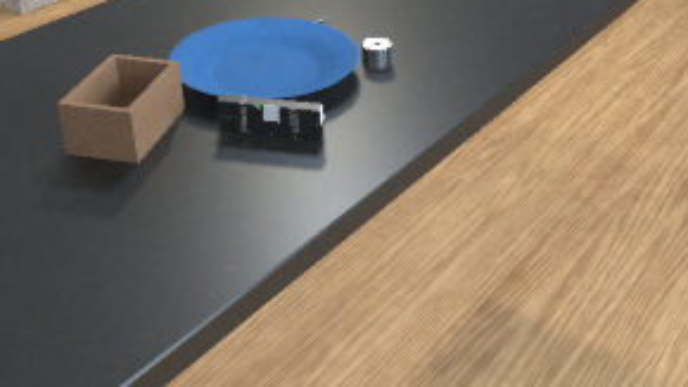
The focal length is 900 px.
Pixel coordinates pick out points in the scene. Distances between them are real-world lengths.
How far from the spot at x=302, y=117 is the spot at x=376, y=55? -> 171 mm
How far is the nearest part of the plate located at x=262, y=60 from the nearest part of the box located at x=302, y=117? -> 14 mm
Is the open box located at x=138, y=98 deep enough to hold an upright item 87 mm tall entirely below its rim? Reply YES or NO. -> NO
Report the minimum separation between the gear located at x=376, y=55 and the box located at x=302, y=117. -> 152 mm
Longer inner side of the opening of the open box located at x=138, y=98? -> 94 mm
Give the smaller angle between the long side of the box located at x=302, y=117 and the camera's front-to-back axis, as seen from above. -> 77°
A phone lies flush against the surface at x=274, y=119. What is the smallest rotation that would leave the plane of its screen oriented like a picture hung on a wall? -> 1°
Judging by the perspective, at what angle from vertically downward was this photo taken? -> 55°
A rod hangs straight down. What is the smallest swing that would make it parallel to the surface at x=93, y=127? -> 0°
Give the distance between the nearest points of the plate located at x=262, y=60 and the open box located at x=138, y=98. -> 10 mm
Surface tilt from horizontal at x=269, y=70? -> 0°
